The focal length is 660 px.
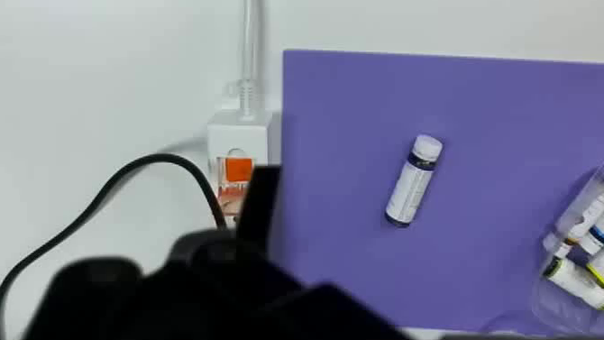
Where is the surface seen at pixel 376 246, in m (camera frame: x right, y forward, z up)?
(0.066, 0.587, -0.067)

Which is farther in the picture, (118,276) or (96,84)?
(96,84)

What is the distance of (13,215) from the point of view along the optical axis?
600mm

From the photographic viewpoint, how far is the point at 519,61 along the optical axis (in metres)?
0.509

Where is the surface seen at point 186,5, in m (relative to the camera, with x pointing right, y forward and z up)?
(-0.089, 0.511, 0.128)

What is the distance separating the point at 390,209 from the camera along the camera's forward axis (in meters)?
0.550

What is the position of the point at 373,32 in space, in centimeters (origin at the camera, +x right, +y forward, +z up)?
(5.6, 50.8, 10.8)

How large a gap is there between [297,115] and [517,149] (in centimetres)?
18.4

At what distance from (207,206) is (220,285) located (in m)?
0.478

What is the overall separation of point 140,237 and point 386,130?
23.7 cm

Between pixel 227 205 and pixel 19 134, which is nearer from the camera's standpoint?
pixel 227 205

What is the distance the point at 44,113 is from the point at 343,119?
0.247 m

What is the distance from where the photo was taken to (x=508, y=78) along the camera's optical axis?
515 mm

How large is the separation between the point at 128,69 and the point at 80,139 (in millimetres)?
76

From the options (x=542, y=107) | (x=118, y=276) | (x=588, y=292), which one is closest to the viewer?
(x=118, y=276)

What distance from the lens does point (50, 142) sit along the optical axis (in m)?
0.567

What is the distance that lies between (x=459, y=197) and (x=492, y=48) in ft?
0.434

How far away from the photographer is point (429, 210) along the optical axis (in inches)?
22.39

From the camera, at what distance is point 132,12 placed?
0.517 meters

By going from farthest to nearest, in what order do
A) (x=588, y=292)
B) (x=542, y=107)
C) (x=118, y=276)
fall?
1. (x=588, y=292)
2. (x=542, y=107)
3. (x=118, y=276)

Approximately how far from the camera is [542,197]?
0.555 meters

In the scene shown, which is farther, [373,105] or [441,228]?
[441,228]

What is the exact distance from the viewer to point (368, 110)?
53.5 cm
